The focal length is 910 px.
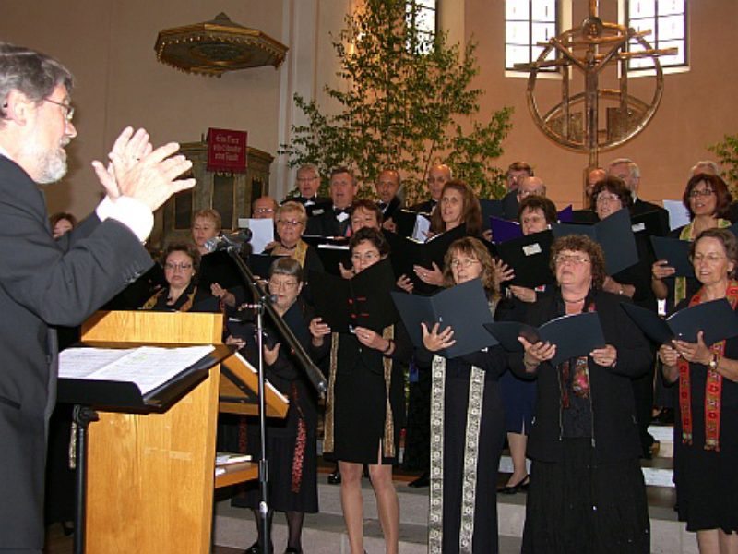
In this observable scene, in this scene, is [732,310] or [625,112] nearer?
[732,310]

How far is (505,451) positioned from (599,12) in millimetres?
10984

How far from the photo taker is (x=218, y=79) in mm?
11141

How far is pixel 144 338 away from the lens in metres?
2.63

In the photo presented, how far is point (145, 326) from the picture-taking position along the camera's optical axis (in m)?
2.63

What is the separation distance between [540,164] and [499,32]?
234 cm

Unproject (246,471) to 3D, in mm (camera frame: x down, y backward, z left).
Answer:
(609, -2840, 383)

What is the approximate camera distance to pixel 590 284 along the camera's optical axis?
165 inches

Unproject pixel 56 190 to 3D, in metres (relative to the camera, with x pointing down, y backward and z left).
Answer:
(-1.01, -10.66, 3.67)

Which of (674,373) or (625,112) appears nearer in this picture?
(674,373)

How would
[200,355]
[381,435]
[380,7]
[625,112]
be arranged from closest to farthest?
[200,355], [381,435], [380,7], [625,112]

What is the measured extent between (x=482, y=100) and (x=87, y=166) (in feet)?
22.1

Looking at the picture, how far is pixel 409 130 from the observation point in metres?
10.1

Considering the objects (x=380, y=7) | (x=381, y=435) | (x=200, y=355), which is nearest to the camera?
(x=200, y=355)

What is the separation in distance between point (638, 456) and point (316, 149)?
6.96m

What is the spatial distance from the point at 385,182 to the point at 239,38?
134 inches

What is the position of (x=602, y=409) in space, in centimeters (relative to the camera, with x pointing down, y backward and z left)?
(57, -391, -101)

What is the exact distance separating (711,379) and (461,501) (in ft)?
4.08

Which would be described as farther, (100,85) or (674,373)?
(100,85)

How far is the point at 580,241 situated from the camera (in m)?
4.20

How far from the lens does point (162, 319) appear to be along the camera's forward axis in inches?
103

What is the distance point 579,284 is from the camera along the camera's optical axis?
412 cm

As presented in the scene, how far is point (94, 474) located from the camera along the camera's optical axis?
2.54m
